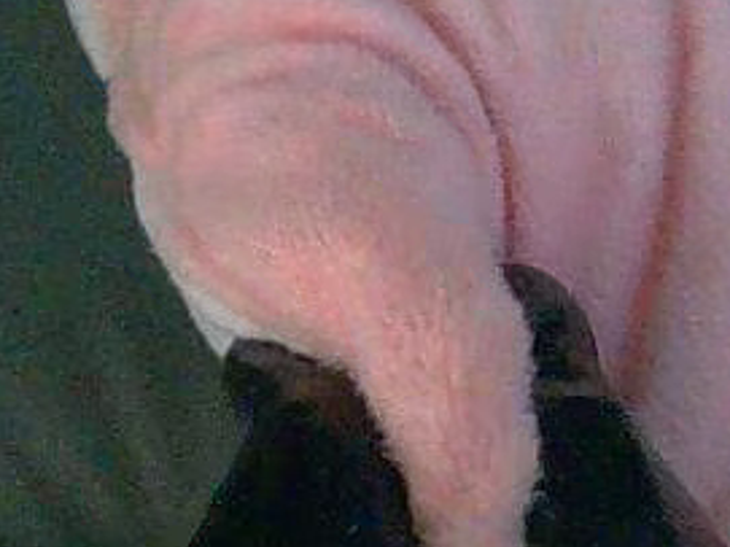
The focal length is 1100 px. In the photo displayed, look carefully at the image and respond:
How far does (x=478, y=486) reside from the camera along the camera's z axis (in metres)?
0.07

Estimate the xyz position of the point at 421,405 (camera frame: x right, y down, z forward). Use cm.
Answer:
(0.4, 0.8, 6.9)

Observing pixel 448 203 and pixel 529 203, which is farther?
pixel 529 203

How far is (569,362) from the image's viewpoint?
0.07 metres

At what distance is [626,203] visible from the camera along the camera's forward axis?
11.0 centimetres

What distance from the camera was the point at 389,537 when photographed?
6.5 centimetres

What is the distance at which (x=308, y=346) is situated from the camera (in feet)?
0.26

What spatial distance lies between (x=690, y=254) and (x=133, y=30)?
0.237 ft

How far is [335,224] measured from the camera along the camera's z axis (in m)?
0.08

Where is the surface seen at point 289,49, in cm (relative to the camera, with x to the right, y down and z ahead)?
(-0.7, -2.1, 10.3)

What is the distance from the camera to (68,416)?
0.22 meters

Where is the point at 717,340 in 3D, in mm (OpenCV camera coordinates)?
(33, 6, 102)

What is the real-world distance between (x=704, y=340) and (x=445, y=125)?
31 millimetres

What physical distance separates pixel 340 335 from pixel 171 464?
14.7 centimetres

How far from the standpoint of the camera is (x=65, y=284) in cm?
23.2

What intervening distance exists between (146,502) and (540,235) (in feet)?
0.42

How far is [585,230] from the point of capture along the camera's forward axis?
10.9 cm

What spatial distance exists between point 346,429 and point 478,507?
0.01 m
